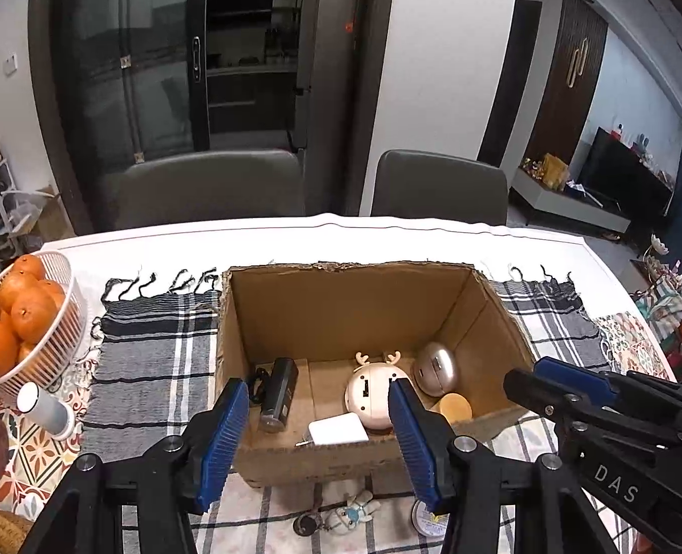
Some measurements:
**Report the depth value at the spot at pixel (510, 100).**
232.4 centimetres from the camera.

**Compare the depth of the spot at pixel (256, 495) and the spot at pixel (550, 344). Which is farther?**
The spot at pixel (550, 344) is farther.

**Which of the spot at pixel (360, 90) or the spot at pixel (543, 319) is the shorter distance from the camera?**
the spot at pixel (543, 319)

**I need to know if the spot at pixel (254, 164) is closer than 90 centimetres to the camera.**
yes

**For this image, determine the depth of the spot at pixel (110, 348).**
Around 31.8 centimetres.

